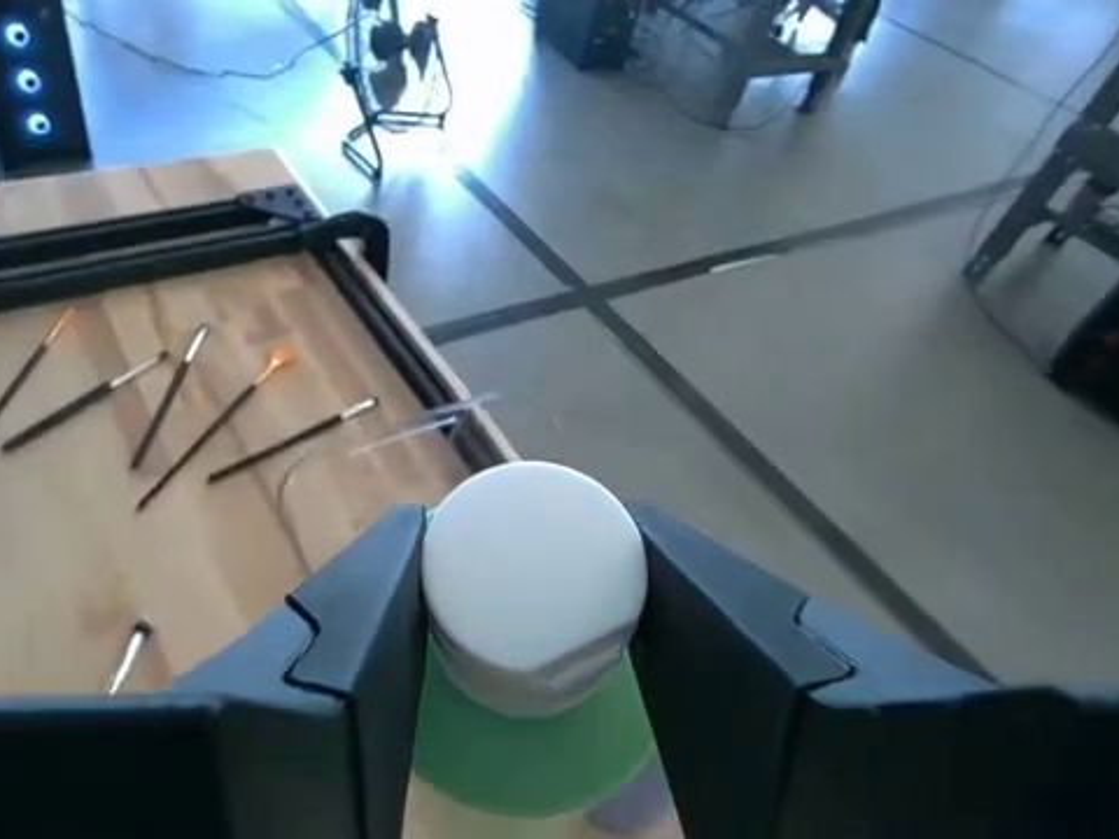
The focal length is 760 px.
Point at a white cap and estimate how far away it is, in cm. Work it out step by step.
Location: (535, 558)
Edge pixels: (425, 588), (644, 588)
Size in pixels = 644 - 425 = 219 px
Real size ≈ 2.6 cm
Depth = focal length * real size / size in pixels = 760 * 2.6 / 219 = 9.0 cm
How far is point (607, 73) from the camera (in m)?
3.293
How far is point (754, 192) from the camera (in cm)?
275.4
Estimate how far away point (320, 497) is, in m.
0.508
